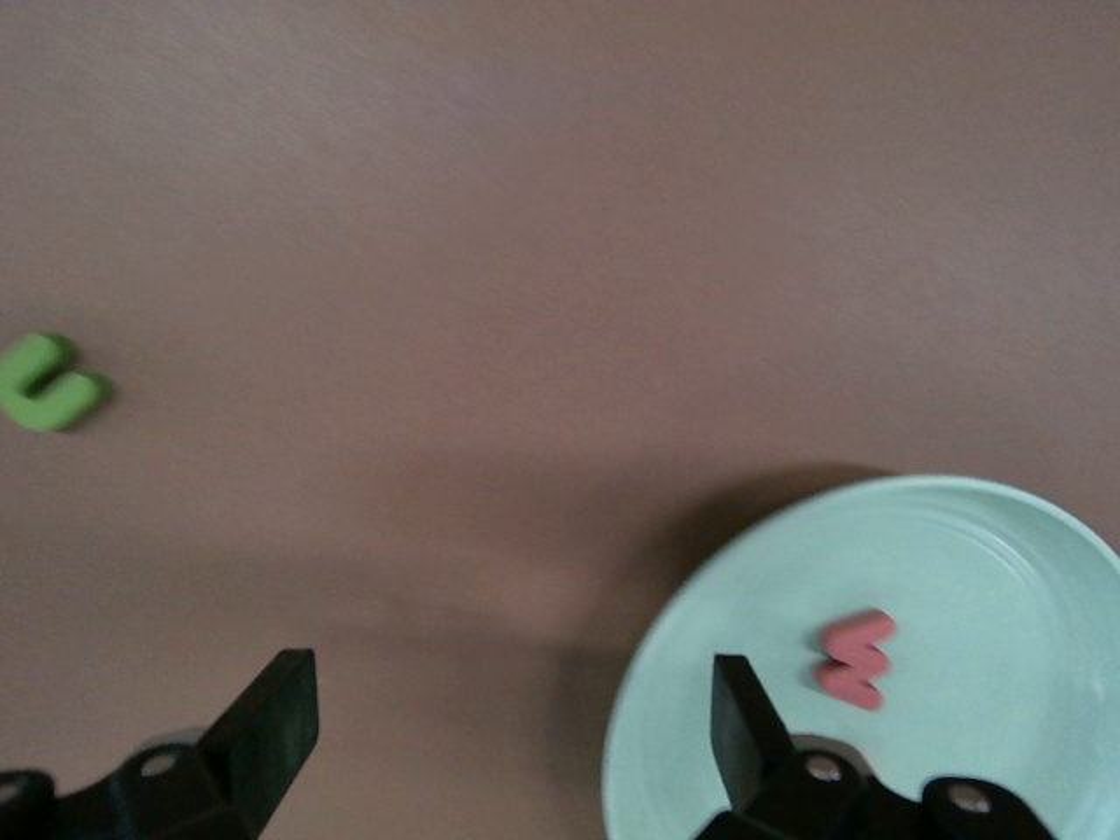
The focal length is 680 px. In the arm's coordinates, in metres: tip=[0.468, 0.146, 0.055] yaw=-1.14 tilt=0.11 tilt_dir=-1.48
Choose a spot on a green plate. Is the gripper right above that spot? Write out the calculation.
Green plate: at (998, 587)
Spot straight below the gripper: (511, 574)
Offset right in the picture ≈ 0.171 m
Offset up in the picture ≈ -0.011 m
Picture right, in the arm's axes = (cos(yaw), sin(yaw)) = (cos(-1.14), sin(-1.14)) = (0.418, -0.909)
Picture up, in the arm's axes = (-sin(yaw), cos(yaw)) = (0.909, 0.418)
Move = offset right × picture right + offset up × picture up = 0.171 × (0.418, -0.909) + (-0.011) × (0.909, 0.418) = (0.061, -0.160) m
New position = tip + move = (0.468, 0.146) + (0.061, -0.160) = (0.529, -0.014) m
Length of the move = √(0.061² + (-0.160)²) = 0.171 m
Lined up (within 0.02 m)? 0.171 ≥ 0.02, so no
